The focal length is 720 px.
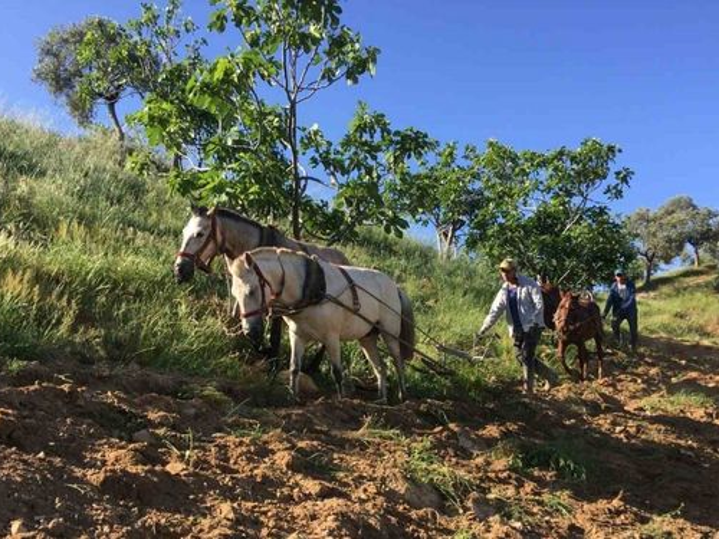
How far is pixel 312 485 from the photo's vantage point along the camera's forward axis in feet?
14.9

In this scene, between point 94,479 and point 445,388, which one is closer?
point 94,479

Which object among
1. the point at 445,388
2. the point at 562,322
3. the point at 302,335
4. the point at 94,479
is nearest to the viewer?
the point at 94,479

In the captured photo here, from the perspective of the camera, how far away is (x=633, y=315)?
49.0 ft

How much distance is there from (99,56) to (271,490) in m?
11.9

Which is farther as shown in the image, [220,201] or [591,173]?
[591,173]

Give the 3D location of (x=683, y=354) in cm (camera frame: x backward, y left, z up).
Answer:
(-1599, -714, -187)

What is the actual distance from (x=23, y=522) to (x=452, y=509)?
2.63 metres

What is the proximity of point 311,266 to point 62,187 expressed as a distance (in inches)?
251

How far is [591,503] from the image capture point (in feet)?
17.8

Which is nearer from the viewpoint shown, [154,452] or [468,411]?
[154,452]

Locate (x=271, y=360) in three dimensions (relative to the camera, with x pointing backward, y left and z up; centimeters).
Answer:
(-777, 95, -97)

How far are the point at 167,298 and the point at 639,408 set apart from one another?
6241 millimetres

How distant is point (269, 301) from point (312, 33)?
3.06m

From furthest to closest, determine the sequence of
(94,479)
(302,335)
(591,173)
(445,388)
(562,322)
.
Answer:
(591,173) > (562,322) > (445,388) > (302,335) > (94,479)

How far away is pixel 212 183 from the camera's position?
7.50m

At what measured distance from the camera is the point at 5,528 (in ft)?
11.0

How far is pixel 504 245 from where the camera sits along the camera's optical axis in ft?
50.4

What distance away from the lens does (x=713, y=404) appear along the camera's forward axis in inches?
398

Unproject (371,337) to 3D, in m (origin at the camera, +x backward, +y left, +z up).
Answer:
(-7.78, -0.13, -0.73)

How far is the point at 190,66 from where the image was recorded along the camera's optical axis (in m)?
9.32

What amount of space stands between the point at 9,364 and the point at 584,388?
7.68 meters

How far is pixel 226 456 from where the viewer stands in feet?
15.6
